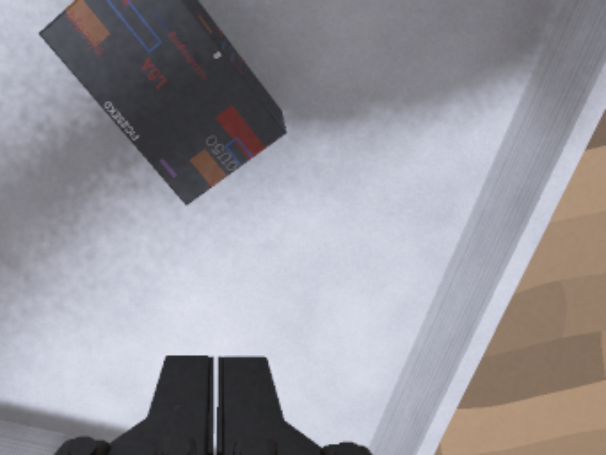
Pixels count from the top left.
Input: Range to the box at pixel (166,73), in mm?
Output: 184 mm
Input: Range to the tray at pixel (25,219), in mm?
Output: 226 mm
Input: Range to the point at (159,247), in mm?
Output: 235 mm
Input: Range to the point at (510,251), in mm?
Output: 206 mm
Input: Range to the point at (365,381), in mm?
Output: 266 mm
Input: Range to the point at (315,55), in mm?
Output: 212 mm
